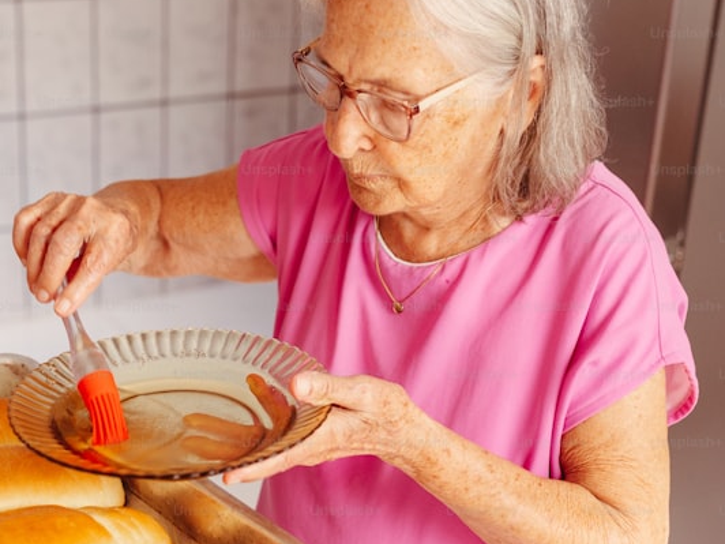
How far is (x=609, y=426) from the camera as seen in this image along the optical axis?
106 cm

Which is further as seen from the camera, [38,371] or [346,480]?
[346,480]

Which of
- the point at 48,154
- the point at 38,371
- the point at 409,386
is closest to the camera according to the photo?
the point at 38,371

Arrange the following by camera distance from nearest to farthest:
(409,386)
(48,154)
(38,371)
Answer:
(38,371)
(409,386)
(48,154)

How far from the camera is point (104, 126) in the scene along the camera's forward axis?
10.7 ft

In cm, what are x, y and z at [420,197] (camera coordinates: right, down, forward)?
(5, -7, 107)

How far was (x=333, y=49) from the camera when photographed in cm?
102

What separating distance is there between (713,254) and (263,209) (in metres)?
0.97

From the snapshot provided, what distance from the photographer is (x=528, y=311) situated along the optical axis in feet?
3.68

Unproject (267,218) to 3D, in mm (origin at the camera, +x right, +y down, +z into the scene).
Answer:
(-109, -61, 1324)

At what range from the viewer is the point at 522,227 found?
3.75ft

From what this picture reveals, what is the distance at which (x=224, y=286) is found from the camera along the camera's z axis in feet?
11.9

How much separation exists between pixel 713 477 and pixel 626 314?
4.07ft

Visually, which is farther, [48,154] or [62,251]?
[48,154]

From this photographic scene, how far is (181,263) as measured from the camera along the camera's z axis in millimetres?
1354

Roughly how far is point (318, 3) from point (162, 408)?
41cm

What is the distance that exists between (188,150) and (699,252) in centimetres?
185

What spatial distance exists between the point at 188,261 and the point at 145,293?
2.19m

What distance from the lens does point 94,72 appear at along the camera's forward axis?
3.20 metres

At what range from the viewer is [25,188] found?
320cm

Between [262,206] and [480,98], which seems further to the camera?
[262,206]

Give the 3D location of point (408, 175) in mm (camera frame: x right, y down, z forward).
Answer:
(41, -87, 1045)

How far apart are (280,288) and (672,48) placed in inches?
32.1
